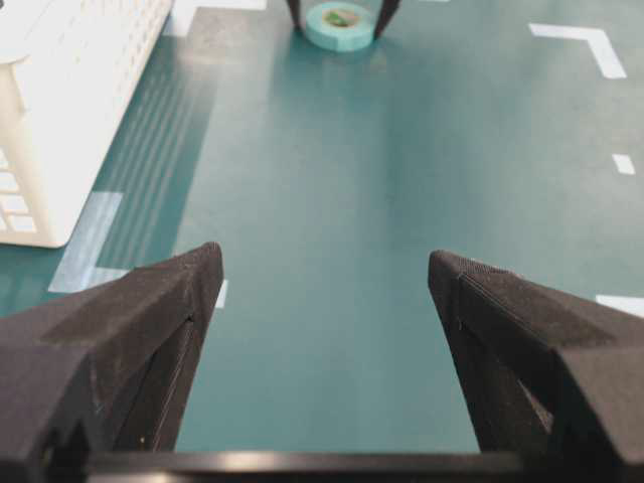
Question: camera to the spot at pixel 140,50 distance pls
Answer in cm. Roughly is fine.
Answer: That's 43 centimetres.

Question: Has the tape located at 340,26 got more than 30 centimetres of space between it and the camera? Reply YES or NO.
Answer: YES

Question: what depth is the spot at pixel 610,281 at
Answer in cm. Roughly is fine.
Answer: 35 centimetres from the camera.

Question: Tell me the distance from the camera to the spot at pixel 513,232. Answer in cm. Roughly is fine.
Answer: 37 centimetres from the camera.

